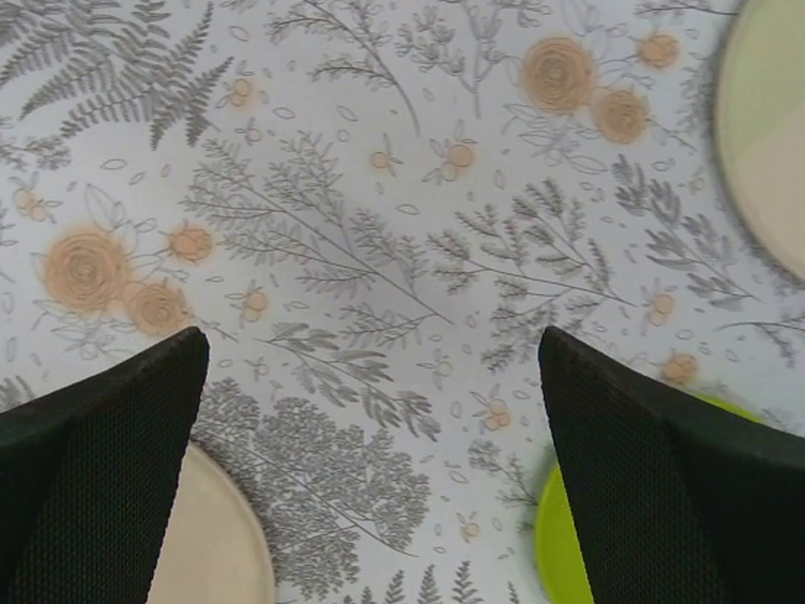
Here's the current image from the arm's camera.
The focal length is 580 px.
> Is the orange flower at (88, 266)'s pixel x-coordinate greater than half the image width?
no
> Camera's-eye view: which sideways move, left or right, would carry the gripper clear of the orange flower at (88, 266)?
right
